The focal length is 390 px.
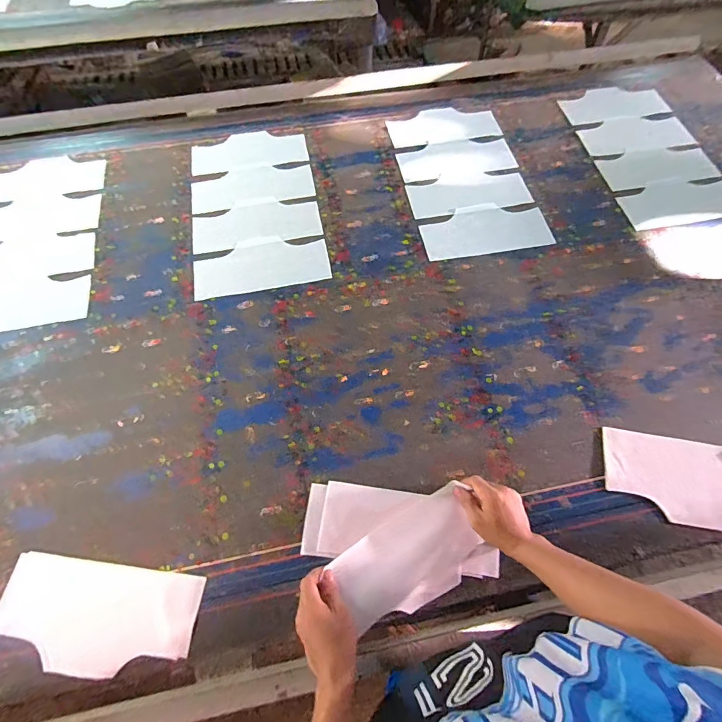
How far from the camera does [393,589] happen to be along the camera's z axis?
57.4 cm

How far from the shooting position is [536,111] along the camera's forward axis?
104.4cm

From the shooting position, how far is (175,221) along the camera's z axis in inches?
35.47

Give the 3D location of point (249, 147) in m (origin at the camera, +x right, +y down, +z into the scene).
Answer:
(-0.282, -0.539, 0.996)

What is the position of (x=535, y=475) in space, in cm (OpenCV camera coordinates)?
(29.3, 19.3, 66.5)

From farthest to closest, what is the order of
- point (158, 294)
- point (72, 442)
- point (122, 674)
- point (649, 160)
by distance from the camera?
point (649, 160), point (158, 294), point (72, 442), point (122, 674)

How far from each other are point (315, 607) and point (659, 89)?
58.94 inches

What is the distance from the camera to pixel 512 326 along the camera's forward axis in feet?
2.559

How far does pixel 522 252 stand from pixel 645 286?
0.826 ft

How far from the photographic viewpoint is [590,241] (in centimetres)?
86.2

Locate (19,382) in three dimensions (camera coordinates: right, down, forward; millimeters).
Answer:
(-640, 40, 739)

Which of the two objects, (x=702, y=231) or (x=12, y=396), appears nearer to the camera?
(x=12, y=396)

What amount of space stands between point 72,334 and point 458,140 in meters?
0.992

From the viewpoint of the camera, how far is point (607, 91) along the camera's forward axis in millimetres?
1076

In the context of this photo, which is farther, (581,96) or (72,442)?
(581,96)

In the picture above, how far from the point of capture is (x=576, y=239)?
863 millimetres

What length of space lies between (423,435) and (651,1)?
189.9 centimetres

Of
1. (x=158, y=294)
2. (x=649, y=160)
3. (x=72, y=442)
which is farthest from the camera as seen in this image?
(x=649, y=160)

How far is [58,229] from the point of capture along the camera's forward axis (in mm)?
889

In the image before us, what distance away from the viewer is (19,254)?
2.837ft

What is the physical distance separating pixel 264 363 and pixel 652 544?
71.5cm

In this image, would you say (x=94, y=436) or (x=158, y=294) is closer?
(x=94, y=436)

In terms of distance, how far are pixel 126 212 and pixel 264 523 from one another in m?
0.768
